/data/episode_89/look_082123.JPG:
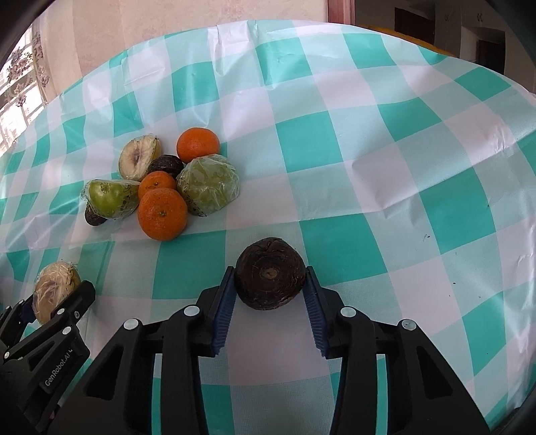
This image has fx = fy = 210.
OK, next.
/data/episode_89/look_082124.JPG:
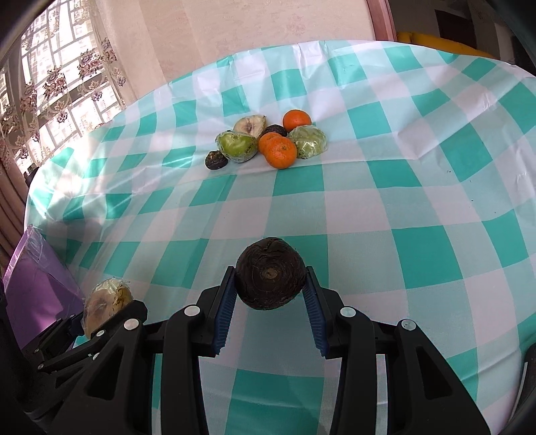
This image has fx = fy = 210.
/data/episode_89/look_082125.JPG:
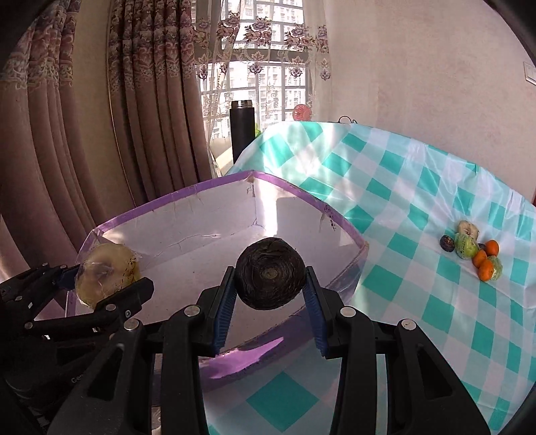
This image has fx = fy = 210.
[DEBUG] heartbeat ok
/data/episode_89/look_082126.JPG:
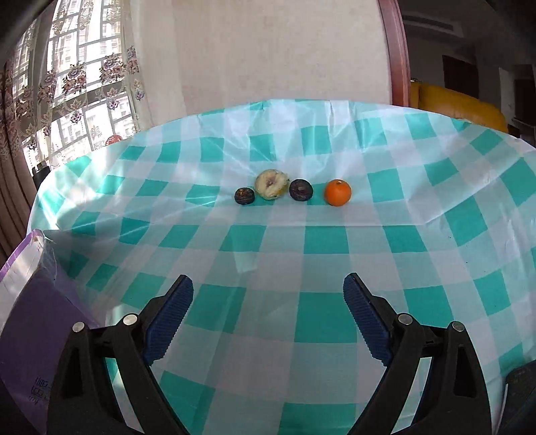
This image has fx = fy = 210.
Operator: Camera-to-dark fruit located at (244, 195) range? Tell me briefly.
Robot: Depth: 0.362 m.
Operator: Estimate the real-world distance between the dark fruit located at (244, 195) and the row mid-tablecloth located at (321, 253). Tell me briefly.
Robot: Estimated: 0.180 m.
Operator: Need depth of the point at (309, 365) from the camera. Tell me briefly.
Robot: Somewhere near 0.140 m.
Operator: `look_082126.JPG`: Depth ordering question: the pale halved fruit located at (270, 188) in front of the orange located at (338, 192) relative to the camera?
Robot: No.
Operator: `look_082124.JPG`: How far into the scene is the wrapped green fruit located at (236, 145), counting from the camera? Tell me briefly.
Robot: About 0.268 m from the camera.
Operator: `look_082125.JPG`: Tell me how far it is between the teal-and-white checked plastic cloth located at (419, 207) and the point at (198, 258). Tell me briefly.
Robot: Approximately 0.495 m.
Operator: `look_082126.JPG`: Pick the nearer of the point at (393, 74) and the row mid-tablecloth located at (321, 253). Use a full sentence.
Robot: The row mid-tablecloth located at (321, 253) is closer to the camera.
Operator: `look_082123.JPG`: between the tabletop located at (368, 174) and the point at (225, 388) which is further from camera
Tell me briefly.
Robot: Probably the tabletop located at (368, 174).
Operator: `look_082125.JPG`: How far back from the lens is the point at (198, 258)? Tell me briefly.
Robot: 0.348 m.
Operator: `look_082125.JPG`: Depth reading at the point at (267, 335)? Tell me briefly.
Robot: I'd estimate 0.126 m.
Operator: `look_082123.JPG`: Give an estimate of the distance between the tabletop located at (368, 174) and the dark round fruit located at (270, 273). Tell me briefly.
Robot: Looks like 0.133 m.
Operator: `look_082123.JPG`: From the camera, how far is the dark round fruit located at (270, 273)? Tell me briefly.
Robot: Its depth is about 0.111 m.
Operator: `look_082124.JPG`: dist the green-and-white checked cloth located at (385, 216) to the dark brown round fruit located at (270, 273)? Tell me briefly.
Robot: Approximately 0.124 m.
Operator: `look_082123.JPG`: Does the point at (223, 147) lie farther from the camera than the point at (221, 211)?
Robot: Yes.
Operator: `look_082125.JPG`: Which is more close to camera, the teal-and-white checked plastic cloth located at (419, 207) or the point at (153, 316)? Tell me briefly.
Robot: The point at (153, 316).
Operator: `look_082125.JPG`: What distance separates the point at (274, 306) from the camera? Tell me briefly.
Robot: 0.108 m or so.
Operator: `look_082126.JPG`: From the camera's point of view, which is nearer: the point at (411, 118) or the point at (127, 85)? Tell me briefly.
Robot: It's the point at (411, 118).
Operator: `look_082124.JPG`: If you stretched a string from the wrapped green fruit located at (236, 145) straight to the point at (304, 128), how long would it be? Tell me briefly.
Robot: 0.097 m or so.
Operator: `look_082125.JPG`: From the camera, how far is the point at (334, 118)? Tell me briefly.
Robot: About 1.047 m from the camera.
